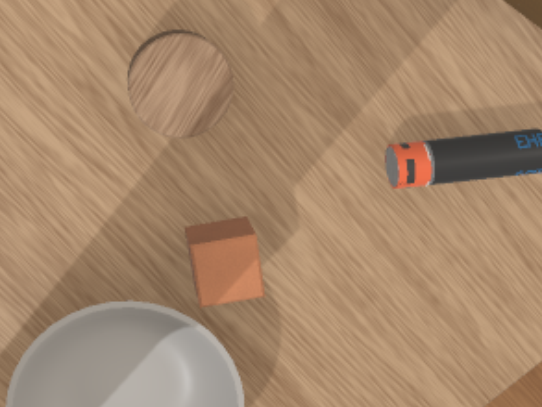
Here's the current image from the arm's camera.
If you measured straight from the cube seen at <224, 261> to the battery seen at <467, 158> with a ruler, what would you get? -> 0.120 m
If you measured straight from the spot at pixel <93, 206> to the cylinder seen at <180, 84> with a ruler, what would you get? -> 0.076 m
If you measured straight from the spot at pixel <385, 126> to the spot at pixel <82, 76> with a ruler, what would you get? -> 0.145 m
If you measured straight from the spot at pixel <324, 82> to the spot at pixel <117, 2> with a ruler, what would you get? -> 0.103 m
